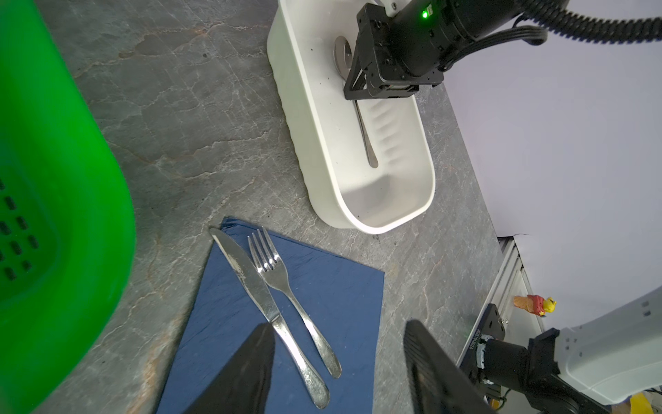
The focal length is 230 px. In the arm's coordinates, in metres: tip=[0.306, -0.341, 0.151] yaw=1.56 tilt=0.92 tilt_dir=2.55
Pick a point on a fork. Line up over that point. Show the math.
Fork: pixel (283, 283)
Spot straight below the gripper: (241, 304)
Error right in the picture: about 0.037 m
Error up in the picture: about 0.014 m
Picture right, in the arm's axes = (cos(yaw), sin(yaw)) = (cos(1.56), sin(1.56)) = (0.011, 1.000)
Picture up, in the arm's axes = (-sin(yaw), cos(yaw)) = (-1.000, 0.011)
Move = error right * picture right + error up * picture up = 0.037 * (0.011, 1.000) + 0.014 * (-1.000, 0.011) = (-0.014, 0.037) m
Target = tip + move = (0.306, -0.341) + (-0.014, 0.037) = (0.292, -0.304) m
Distance to move = sqrt((-0.014)^2 + 0.037^2) = 0.040 m
Lined up before moving (within 0.02 m)? 0.040 >= 0.02, so no
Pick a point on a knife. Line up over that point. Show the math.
Knife: pixel (261, 293)
Spot straight below the gripper: (241, 304)
Error right in the picture: about 0.017 m
Error up in the picture: about 0.007 m
Picture right, in the arm's axes = (cos(yaw), sin(yaw)) = (cos(1.56), sin(1.56)) = (0.011, 1.000)
Picture up, in the arm's axes = (-sin(yaw), cos(yaw)) = (-1.000, 0.011)
Move = error right * picture right + error up * picture up = 0.017 * (0.011, 1.000) + 0.007 * (-1.000, 0.011) = (-0.007, 0.017) m
Target = tip + move = (0.306, -0.341) + (-0.007, 0.017) = (0.299, -0.324) m
Distance to move = sqrt((-0.007)^2 + 0.017^2) = 0.018 m
Lined up before moving (within 0.02 m)? 0.018 < 0.02, so yes
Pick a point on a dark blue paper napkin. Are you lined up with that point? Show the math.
Dark blue paper napkin: pixel (333, 286)
Spot straight below the gripper: (241, 304)
Error right in the picture: about 0.095 m
Error up in the picture: about 0.009 m
Picture right, in the arm's axes = (cos(yaw), sin(yaw)) = (cos(1.56), sin(1.56)) = (0.011, 1.000)
Picture up, in the arm's axes = (-sin(yaw), cos(yaw)) = (-1.000, 0.011)
Move = error right * picture right + error up * picture up = 0.095 * (0.011, 1.000) + 0.009 * (-1.000, 0.011) = (-0.008, 0.095) m
Target = tip + move = (0.306, -0.341) + (-0.008, 0.095) = (0.298, -0.246) m
Distance to move = sqrt((-0.008)^2 + 0.095^2) = 0.095 m
Lined up (within 0.02 m)? 0.095 >= 0.02, so no
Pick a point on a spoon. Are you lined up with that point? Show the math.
Spoon: pixel (365, 136)
Spot straight below the gripper: (241, 304)
Error right in the picture: about 0.146 m
Error up in the picture: about 0.192 m
Picture right, in the arm's axes = (cos(yaw), sin(yaw)) = (cos(1.56), sin(1.56)) = (0.011, 1.000)
Picture up, in the arm's axes = (-sin(yaw), cos(yaw)) = (-1.000, 0.011)
Move = error right * picture right + error up * picture up = 0.146 * (0.011, 1.000) + 0.192 * (-1.000, 0.011) = (-0.190, 0.148) m
Target = tip + move = (0.306, -0.341) + (-0.190, 0.148) = (0.116, -0.193) m
Distance to move = sqrt((-0.190)^2 + 0.148^2) = 0.241 m
Lined up (within 0.02 m)? 0.241 >= 0.02, so no
